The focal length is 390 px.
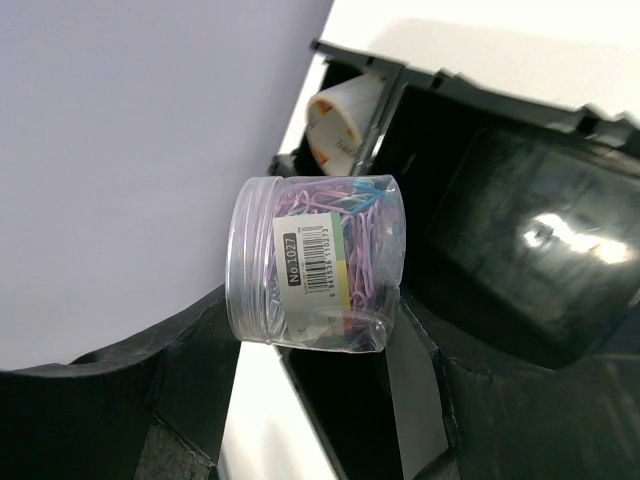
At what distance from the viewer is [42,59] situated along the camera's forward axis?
0.442 metres

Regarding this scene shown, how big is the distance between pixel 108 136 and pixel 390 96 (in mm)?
422

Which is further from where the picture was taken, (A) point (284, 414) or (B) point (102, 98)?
(B) point (102, 98)

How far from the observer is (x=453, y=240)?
29.0 centimetres

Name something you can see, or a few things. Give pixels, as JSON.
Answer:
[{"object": "tape roll", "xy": [340, 125]}]

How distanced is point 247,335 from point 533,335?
0.607 ft

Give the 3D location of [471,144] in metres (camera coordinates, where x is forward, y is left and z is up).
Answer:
(0.285, -0.104, 0.068)

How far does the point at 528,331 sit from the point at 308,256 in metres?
0.183

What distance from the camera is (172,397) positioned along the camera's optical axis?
0.081 m

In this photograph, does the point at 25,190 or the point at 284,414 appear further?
the point at 25,190

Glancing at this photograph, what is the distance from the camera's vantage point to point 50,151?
0.490 meters

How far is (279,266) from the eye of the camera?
114mm

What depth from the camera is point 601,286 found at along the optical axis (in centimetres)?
20.5

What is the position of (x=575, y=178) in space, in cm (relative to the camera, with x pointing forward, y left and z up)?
(22.3, -14.2, 3.4)

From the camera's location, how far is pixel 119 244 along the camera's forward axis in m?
0.588

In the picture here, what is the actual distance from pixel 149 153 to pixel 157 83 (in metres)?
0.095

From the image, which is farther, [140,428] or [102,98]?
[102,98]

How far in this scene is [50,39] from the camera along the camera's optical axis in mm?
436
